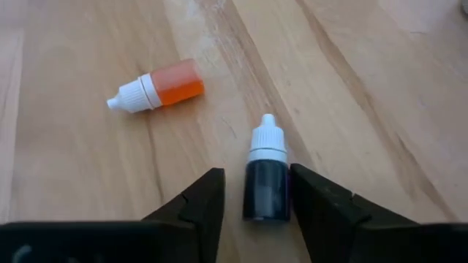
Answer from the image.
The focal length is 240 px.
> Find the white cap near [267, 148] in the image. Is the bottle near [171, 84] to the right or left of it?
left
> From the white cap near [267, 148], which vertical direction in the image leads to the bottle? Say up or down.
up
